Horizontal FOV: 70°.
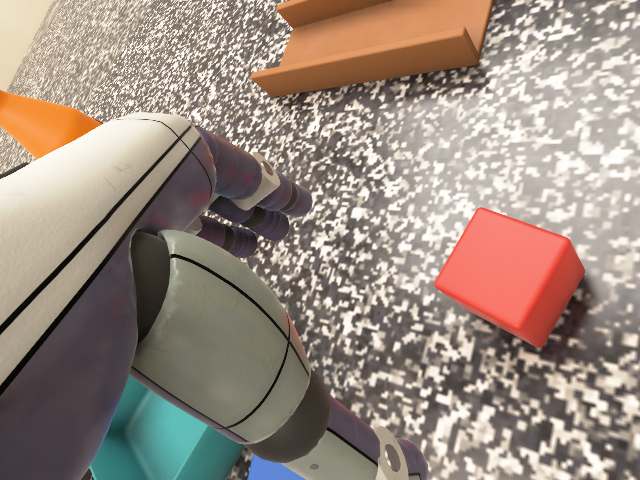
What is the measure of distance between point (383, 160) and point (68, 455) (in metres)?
0.324

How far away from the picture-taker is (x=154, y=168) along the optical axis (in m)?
0.096

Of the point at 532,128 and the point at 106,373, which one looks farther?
the point at 532,128

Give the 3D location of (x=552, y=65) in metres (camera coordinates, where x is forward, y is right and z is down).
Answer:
(0.304, 0.154, -0.115)

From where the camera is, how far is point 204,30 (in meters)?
0.632

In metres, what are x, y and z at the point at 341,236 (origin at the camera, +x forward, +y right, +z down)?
(0.358, 0.017, -0.003)

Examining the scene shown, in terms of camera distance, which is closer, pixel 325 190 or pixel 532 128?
pixel 532 128

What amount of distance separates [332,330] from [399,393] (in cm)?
6.8

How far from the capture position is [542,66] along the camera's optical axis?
308 millimetres

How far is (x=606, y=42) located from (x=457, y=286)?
0.191 meters

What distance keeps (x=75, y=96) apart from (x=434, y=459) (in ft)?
2.883

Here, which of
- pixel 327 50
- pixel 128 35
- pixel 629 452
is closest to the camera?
pixel 629 452

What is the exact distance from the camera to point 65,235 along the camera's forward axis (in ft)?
0.218

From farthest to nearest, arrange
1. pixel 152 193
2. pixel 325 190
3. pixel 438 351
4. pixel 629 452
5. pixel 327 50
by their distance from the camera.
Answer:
pixel 327 50 > pixel 325 190 > pixel 438 351 > pixel 629 452 > pixel 152 193

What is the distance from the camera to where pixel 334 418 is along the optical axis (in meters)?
0.107

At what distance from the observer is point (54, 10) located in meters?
1.199

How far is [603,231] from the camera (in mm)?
251

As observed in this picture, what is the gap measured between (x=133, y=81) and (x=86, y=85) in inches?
7.35

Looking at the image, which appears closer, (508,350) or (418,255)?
(508,350)

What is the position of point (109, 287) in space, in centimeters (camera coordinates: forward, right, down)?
(6.7, -3.1, 0.7)

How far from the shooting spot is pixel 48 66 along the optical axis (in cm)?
103.8

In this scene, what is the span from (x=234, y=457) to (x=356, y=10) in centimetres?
40.3

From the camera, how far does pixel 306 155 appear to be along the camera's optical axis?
1.364ft
